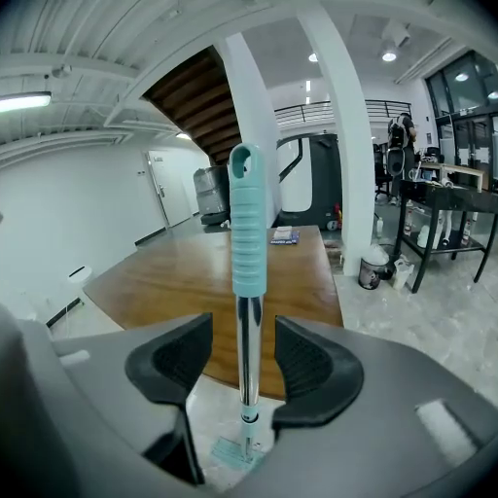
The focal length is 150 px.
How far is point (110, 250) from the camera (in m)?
2.131
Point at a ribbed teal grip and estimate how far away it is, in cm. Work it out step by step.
Pixel: (247, 186)
Edges: (232, 220), (265, 219)
Span in pixels = √((265 - 232)² + (220 - 219)²) = 33 px
True span ≈ 1.9 cm
Depth = focal length · true span / span in pixels = 150 · 1.9 / 33 = 8.6 cm
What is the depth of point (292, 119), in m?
4.841
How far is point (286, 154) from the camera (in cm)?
135.3
